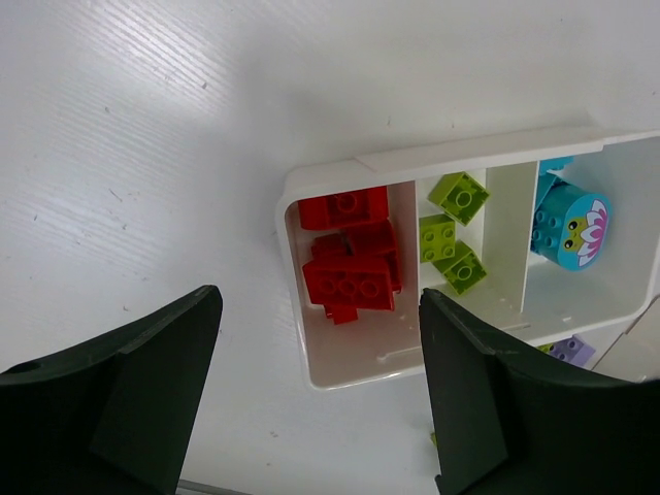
Query: For an arm entering from the left edge of the camera's view, which of the small curved lime green brick @ 457,193 or the lilac brick @ 571,351 is first in line? Format: JSON
Result: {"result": "the small curved lime green brick"}
Query: Which way should a wrist camera swing, left or right, to re-center its view from the small curved lime green brick @ 457,193 to the lilac brick @ 571,351? Format: JSON
Result: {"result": "right"}
